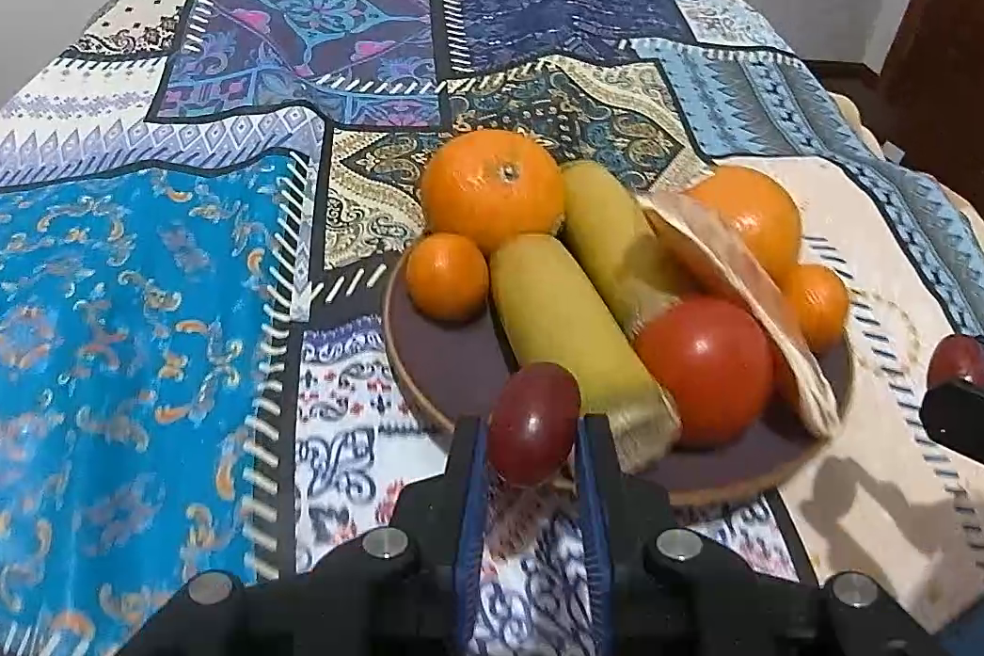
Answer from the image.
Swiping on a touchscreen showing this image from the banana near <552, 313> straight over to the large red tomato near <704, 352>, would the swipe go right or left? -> right
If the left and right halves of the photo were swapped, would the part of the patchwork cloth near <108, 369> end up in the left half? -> no
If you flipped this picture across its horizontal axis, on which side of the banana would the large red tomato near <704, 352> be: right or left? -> right
